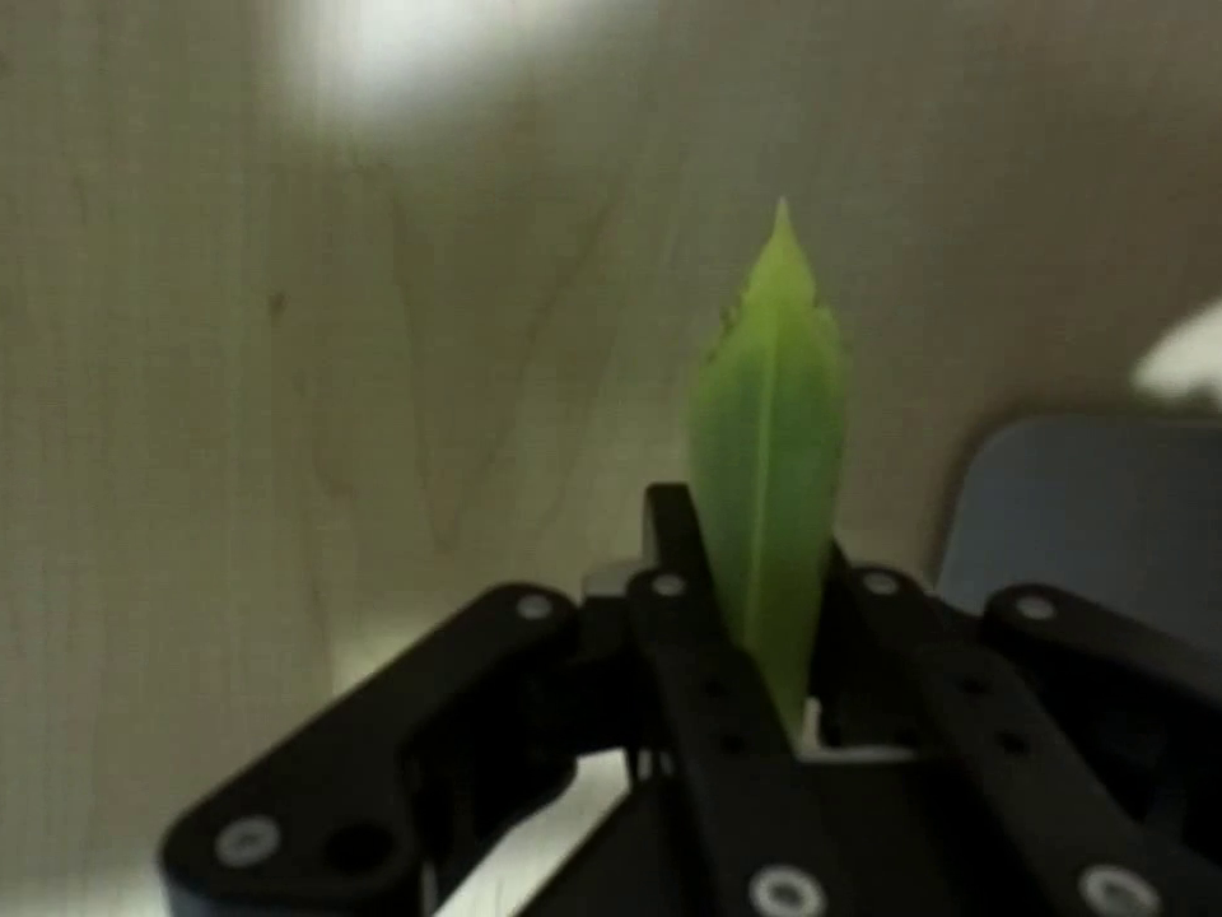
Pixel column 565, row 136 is 0.0 cm above the tabletop.
